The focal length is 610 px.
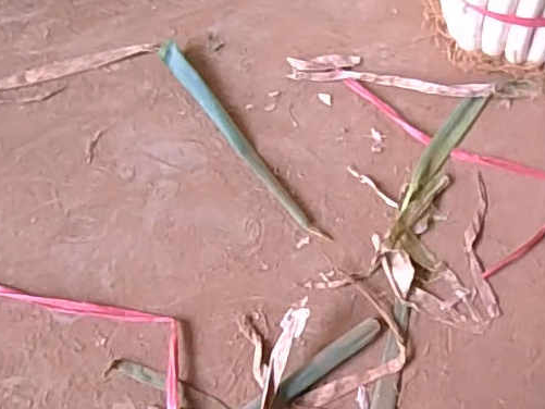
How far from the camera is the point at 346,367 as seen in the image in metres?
0.55

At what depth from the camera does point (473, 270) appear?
1.897 feet

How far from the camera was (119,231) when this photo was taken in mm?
621

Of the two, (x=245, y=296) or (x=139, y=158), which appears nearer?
(x=245, y=296)

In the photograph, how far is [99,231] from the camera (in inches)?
24.46

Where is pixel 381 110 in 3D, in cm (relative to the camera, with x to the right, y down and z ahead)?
(11.7, -10.1, 65.0)

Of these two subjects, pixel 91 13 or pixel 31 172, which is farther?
pixel 91 13

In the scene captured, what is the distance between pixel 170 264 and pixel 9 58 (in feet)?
1.06

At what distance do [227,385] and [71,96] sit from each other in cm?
36.2

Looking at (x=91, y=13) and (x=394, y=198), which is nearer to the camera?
(x=394, y=198)

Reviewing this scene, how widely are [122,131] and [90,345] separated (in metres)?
0.23

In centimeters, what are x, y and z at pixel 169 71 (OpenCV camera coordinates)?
(-11.5, -14.9, 68.6)

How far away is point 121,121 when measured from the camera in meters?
0.67

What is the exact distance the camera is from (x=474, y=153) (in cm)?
62.1

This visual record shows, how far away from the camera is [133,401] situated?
1.820 ft

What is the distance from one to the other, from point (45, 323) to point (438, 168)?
0.41 metres

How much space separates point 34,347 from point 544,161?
0.53 metres

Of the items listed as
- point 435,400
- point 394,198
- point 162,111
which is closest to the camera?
point 435,400

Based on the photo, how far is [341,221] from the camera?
606 mm

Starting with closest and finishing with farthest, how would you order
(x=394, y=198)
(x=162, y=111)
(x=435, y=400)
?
1. (x=435, y=400)
2. (x=394, y=198)
3. (x=162, y=111)

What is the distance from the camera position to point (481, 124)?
633 millimetres

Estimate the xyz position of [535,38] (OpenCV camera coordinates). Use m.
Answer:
(0.266, -0.168, 0.605)

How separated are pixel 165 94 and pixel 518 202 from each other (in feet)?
1.28
